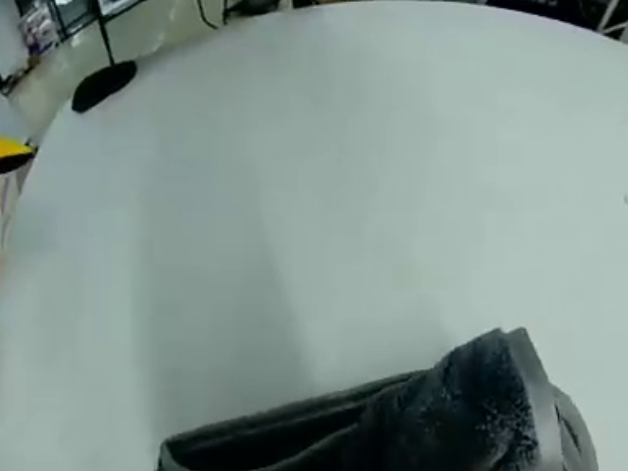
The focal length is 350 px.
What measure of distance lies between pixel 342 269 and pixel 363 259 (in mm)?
13

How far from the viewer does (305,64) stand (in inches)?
12.56

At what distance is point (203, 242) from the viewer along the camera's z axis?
20.6 centimetres

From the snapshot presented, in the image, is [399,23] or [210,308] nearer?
[210,308]

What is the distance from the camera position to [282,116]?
267mm

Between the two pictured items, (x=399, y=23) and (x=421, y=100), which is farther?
(x=399, y=23)

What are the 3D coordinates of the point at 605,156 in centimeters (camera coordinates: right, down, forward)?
(25.2, -9.2, 22.5)

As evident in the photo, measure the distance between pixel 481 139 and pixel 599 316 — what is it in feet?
0.505

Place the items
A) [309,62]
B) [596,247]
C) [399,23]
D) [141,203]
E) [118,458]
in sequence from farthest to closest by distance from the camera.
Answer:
1. [399,23]
2. [309,62]
3. [141,203]
4. [596,247]
5. [118,458]

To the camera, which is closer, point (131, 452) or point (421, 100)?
point (131, 452)

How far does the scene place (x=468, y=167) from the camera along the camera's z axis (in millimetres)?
217

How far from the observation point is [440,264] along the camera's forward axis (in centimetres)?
17.7

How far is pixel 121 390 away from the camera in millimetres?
161

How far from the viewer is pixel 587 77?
31.5cm

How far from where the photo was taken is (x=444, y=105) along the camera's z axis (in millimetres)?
261

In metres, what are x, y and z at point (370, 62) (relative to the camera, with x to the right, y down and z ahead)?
(0.045, -0.175, 0.310)

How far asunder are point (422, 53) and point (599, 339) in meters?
0.320

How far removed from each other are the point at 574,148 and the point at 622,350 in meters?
0.182

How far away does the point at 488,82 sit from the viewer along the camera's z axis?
0.937 feet

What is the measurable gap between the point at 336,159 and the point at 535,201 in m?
0.138

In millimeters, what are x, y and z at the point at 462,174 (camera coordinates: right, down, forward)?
(96, -45, 214)

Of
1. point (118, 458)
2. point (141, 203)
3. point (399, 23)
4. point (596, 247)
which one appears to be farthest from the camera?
point (399, 23)

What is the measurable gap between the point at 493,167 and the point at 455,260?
89mm
